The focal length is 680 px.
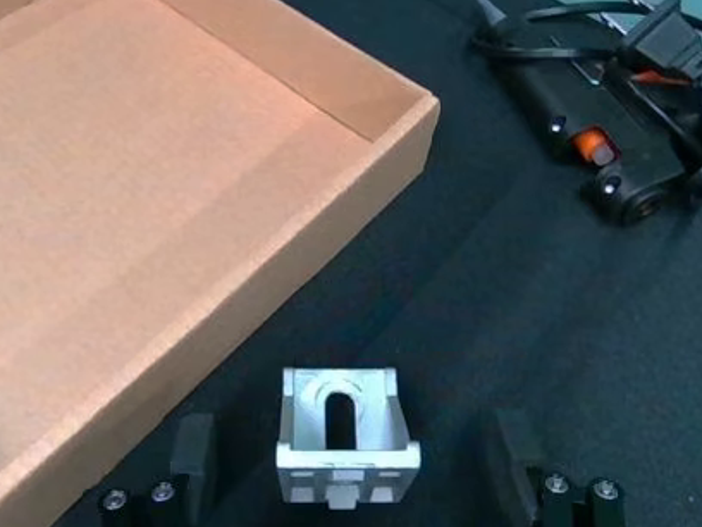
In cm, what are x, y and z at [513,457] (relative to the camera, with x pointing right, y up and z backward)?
(3.5, -4.2, -15.2)

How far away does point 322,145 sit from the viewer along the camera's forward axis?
27.0 cm

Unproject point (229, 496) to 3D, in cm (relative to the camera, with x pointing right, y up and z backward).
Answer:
(-3.6, -6.8, -20.1)

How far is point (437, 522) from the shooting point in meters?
0.20

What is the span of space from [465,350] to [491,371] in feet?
0.03

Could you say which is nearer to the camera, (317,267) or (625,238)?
(317,267)

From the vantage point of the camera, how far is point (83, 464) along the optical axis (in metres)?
0.18

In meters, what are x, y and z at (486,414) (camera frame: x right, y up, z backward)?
(0.042, -0.047, -0.221)

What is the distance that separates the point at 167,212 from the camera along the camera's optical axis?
247 mm

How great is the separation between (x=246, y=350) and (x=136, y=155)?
9.3 cm

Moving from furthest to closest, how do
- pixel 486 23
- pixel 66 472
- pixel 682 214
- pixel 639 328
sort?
pixel 486 23, pixel 682 214, pixel 639 328, pixel 66 472

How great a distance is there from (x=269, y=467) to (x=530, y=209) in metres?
0.14

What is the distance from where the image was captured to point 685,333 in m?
0.24

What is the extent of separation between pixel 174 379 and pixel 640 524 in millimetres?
142

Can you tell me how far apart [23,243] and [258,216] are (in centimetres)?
8.5

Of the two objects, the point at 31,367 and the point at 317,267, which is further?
the point at 317,267

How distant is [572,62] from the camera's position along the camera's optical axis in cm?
27.0

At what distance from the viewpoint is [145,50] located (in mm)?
289

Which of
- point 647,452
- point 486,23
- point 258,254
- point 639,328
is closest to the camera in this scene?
point 258,254

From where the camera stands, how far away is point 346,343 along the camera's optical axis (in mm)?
229

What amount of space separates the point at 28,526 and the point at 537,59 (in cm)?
24.2

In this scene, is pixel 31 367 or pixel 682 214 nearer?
pixel 31 367

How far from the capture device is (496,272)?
24.7 cm
